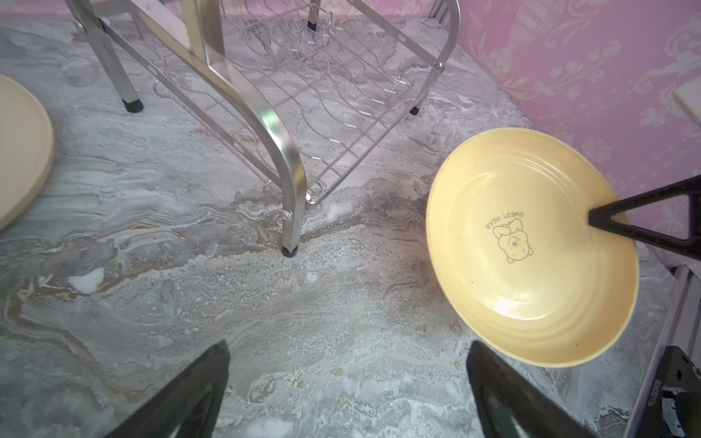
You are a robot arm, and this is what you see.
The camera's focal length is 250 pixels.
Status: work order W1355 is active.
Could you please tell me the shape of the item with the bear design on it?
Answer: Round, seen at an angle.
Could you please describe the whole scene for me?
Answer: A silver metal wire rack stands on a grey marble-patterned surface, with a pink patterned wall behind it. On the right, a pale yellow plate with a bear design is tilted up beside a black gripper-like part. Part of another pale plate shows at the left edge.
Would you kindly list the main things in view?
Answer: I can see a metal wire rack, a pale yellow plate with a bear design, part of another pale plate, and some black gripper parts.
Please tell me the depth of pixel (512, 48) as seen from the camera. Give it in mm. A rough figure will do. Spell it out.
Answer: five hundred sixty-five millimetres
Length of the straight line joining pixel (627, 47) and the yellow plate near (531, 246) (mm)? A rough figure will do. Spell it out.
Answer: four hundred seventy-five millimetres
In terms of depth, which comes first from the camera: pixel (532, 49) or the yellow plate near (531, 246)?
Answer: the yellow plate near (531, 246)
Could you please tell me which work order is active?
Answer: The active work order is W1355.
